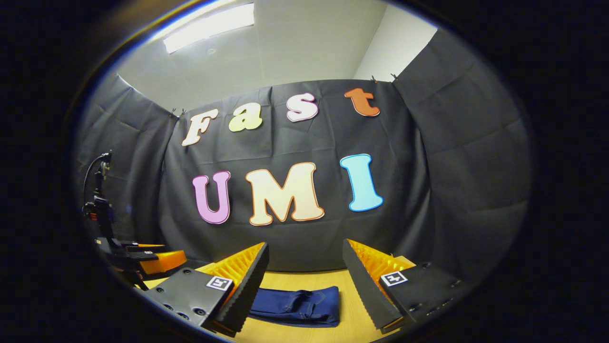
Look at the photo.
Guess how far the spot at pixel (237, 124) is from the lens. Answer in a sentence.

The depth of the spot at pixel (237, 124) is 87.6 cm.

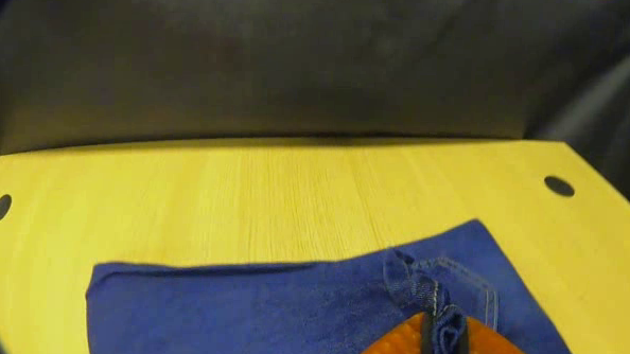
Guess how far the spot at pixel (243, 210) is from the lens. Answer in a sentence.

The depth of the spot at pixel (243, 210) is 36.5 cm.

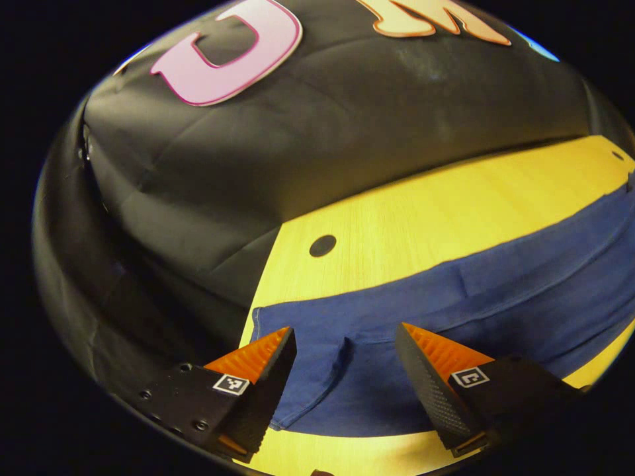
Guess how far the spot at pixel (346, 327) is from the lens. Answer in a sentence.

The depth of the spot at pixel (346, 327) is 22.1 cm.

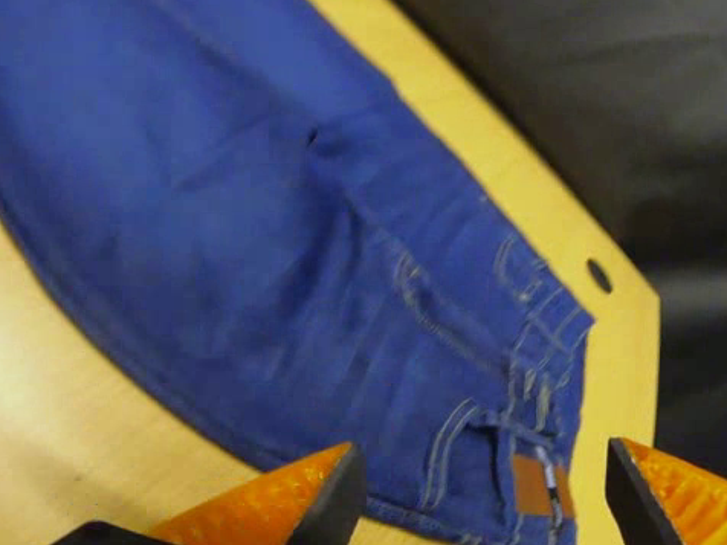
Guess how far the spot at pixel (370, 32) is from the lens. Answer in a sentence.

The depth of the spot at pixel (370, 32) is 48.0 cm.

